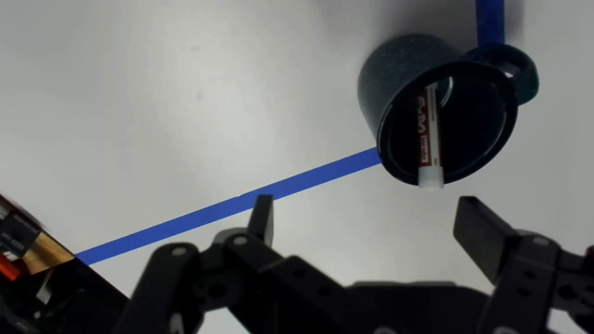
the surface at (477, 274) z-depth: 20 in.
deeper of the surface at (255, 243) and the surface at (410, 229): The surface at (410, 229).
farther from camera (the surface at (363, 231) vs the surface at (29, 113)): The surface at (363, 231).
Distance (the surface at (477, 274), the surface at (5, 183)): 24 in.
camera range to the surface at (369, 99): 11 in.
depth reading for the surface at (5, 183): 14 in.
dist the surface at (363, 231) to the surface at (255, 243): 14 in.
